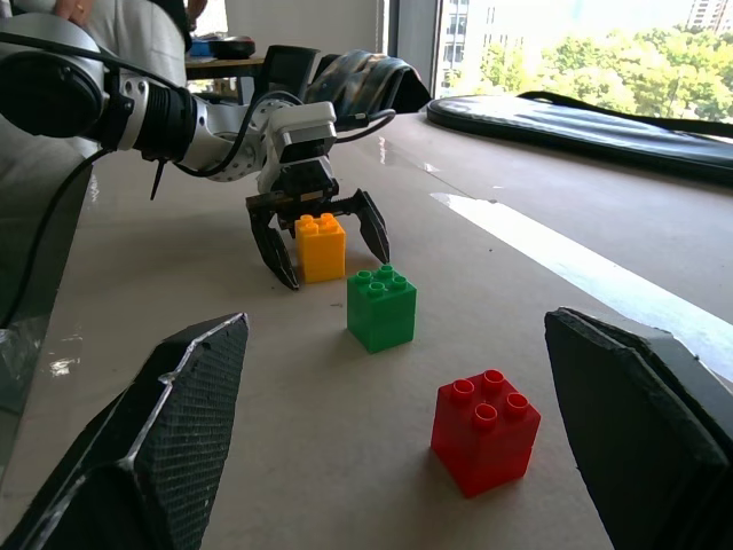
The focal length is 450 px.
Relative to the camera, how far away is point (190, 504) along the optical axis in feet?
0.227

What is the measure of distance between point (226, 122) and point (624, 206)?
1.384 feet

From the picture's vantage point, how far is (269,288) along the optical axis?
0.339 metres

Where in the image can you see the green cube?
(383, 307)

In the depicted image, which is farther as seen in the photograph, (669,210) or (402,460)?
(669,210)

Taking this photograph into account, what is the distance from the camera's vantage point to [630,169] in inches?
24.28

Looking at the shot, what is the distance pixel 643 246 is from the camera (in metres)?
0.397

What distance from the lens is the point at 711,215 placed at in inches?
18.37

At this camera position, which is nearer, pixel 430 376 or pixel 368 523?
pixel 368 523

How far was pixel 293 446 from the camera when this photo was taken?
0.215m

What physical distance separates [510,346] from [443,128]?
618 millimetres

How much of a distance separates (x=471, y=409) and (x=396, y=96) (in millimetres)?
1119

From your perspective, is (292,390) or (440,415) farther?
(292,390)

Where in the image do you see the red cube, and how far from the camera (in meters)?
[483,430], 0.178 meters

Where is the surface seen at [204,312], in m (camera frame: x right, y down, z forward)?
(-0.106, 0.028, 0.312)

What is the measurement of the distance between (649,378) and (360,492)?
0.156 metres

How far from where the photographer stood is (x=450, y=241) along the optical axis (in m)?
0.407

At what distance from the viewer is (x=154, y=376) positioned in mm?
70

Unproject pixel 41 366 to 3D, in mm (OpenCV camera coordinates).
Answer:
(-186, 55, 264)
